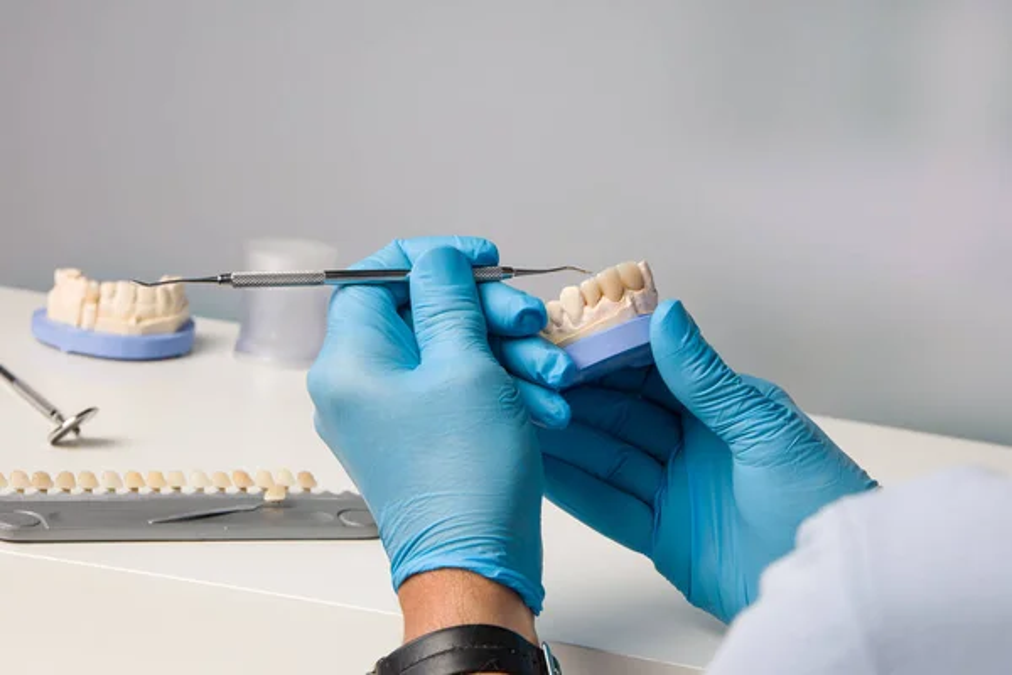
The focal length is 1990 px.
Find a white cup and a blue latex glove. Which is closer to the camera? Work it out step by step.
White cup: pixel (285, 307), depth ≈ 98.3 cm
Blue latex glove: pixel (437, 414), depth ≈ 70.2 cm
Comparison: 70.2 < 98.3
Closer: blue latex glove
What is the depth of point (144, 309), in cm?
96.9
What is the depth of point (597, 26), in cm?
98.2
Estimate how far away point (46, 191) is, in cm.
109.4
